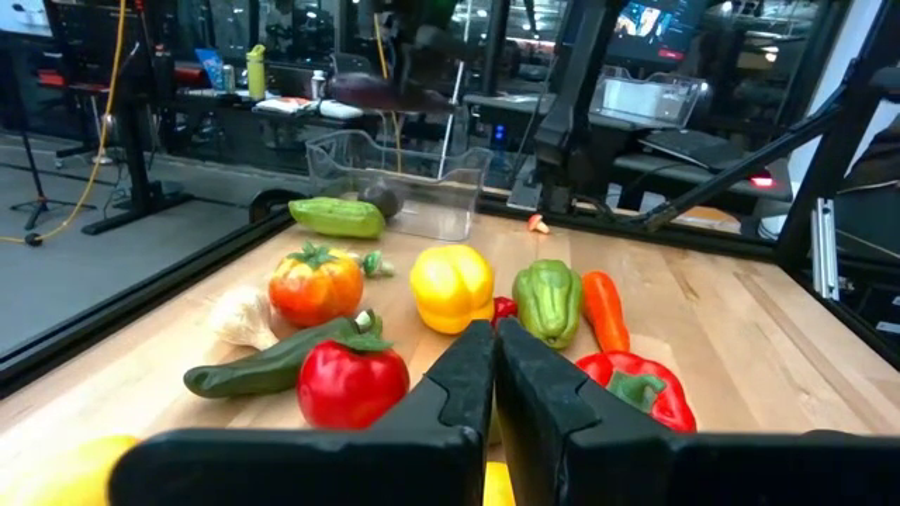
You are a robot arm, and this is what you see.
If y grows downward from the top of the photo, does the yellow pepper @ x=452, y=276 have a bigger y than the red pepper @ x=639, y=380?
[A] yes
[B] no
-> B
Suppose the picture is mirrored top-to-bottom. Is the red pepper @ x=639, y=380 then to the right or left of the yellow pepper @ x=452, y=276?
[A] left
[B] right
-> B
Suppose the red pepper @ x=639, y=380 gets nudged to the left in the picture; would it end up more centred?
[A] yes
[B] no
-> A
If I slice the image with a vertical cut through the gripper, which piece, left or right, would contain the tomato @ x=317, y=276?
[A] right
[B] left
-> B
